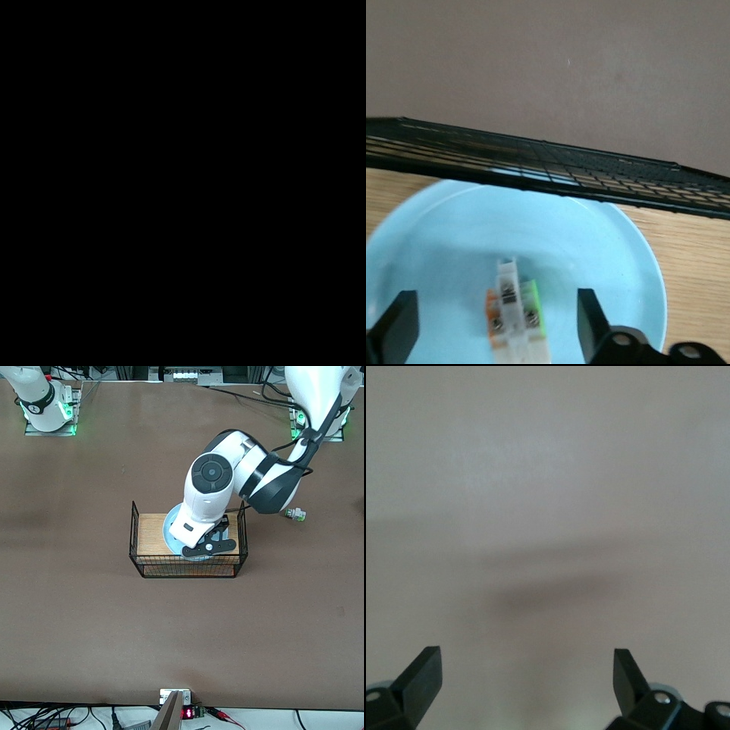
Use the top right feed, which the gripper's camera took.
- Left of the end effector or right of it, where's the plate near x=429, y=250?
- Left.
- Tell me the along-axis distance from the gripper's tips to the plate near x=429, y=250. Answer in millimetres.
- 42mm.
